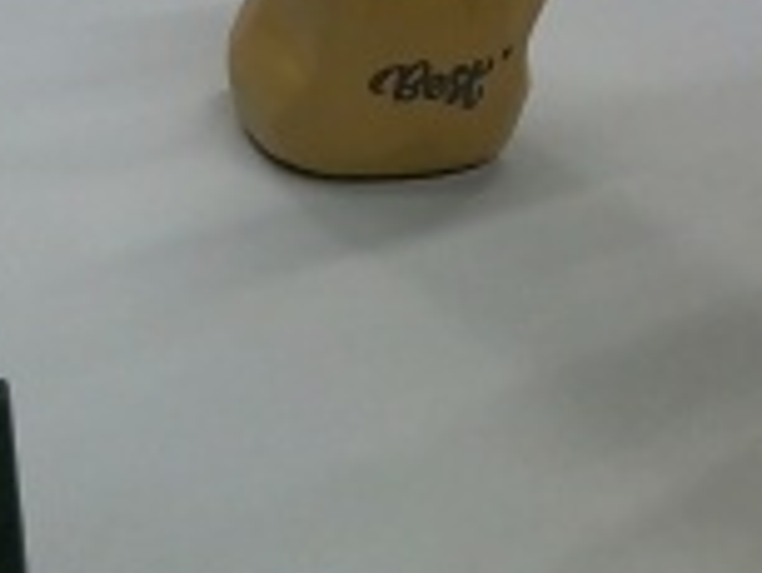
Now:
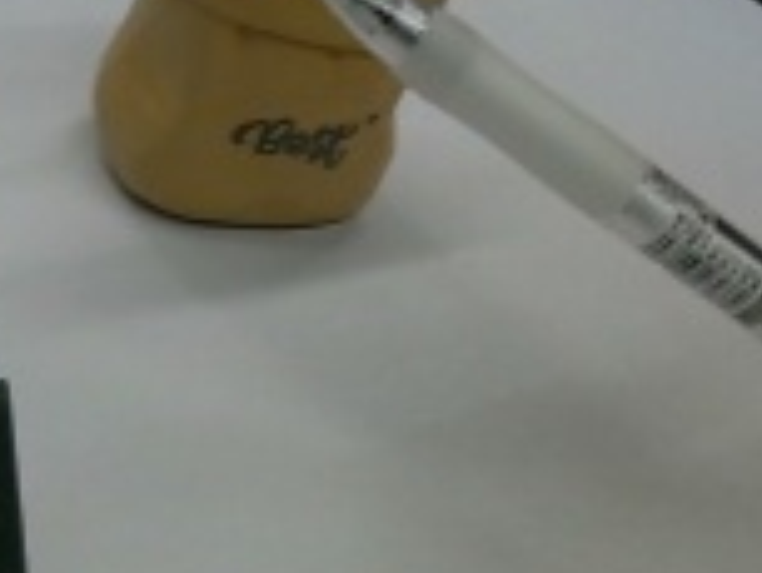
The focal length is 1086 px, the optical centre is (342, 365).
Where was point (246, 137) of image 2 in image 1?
[383, 85]
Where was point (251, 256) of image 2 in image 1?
[397, 207]
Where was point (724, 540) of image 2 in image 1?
out of view
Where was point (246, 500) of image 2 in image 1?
[426, 438]
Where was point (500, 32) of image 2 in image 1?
out of view
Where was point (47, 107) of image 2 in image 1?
[180, 87]
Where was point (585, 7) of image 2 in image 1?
out of view
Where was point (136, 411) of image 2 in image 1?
[307, 361]
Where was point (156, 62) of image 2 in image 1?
[287, 22]
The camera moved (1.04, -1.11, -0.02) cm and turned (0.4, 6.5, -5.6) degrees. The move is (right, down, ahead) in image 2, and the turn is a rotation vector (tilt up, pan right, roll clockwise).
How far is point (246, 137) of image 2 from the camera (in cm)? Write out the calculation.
Same point in image 1: (383, 85)
Lens distortion: small
Without the rotation = (383, 85) rotated by (-0.4, -6.5, 5.6) degrees = (287, 92)
Shift in y = 92 - 137 = -45 px
Pixels from centre = 92 - 365 = -273 px
Depth = (focal length × move down - pixels from centre × move ahead) / shift = (1086 × (-1.11) - (-273) × (-0.02)) / (-45) = (-1205.46 - 5.46) / (-45) = -1210.92 / (-45) = 26.9 cm
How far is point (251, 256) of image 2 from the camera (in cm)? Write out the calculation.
Same point in image 1: (397, 207)
Lens distortion: small
Without the rotation = (397, 207) rotated by (-0.4, -6.5, 5.6) degrees = (289, 215)
Shift in y = 215 - 256 = -41 px
Pixels from centre = 215 - 365 = -150 px
Depth = (focal length × move down - pixels from centre × move ahead) / shift = (1086 × (-1.11) - (-150) × (-0.02)) / (-41) = (-1205.46 - 3) / (-41) = -1208.46 / (-41) = 29.5 cm
